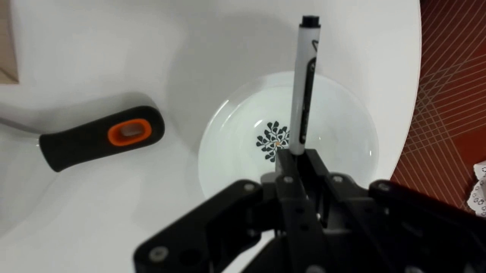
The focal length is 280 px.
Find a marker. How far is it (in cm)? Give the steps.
Position in the image: (302, 94)
Edge pixels: (296, 155), (310, 15)
Apparent size = sqrt((310 - 296)^2 + (155 - 15)^2) = 141 px
Actual size: about 7.6 cm
Distance = focal length * actual size / apparent size = 280 * 7.6 / 141 = 15.1 cm
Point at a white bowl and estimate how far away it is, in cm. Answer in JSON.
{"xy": [228, 151], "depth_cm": 26.6}
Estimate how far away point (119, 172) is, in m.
0.283
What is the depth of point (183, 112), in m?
0.270
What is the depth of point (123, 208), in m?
0.296
